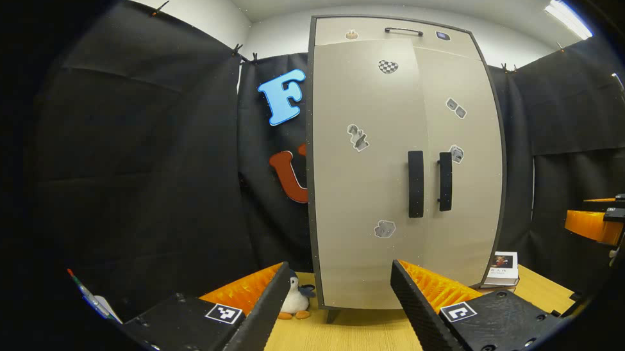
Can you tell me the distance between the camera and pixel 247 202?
1.171 metres

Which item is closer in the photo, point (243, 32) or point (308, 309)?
point (308, 309)

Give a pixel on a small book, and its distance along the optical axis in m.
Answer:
[503, 266], 0.480 m

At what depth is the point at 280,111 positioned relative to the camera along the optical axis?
3.614ft

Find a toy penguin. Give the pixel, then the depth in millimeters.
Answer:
[296,301], 666 millimeters

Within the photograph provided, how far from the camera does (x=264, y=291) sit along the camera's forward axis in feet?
0.312

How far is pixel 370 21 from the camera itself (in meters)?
0.416

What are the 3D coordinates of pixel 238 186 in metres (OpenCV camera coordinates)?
(-0.407, 0.068, 1.076)

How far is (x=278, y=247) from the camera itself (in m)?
1.209

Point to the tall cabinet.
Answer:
(406, 164)

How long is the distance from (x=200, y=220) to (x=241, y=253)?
1.194 ft

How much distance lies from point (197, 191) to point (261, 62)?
92.0cm

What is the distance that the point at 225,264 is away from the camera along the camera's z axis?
91.3 cm

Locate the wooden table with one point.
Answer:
(354, 350)

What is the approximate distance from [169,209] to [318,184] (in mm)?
649

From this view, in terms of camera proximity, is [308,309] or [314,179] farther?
[308,309]

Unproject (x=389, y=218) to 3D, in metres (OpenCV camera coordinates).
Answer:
(0.164, 0.108, 0.420)

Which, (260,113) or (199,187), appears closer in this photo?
(199,187)

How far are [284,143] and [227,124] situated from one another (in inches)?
13.22

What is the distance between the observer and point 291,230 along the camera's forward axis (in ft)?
3.887

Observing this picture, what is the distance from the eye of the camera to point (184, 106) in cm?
71.8
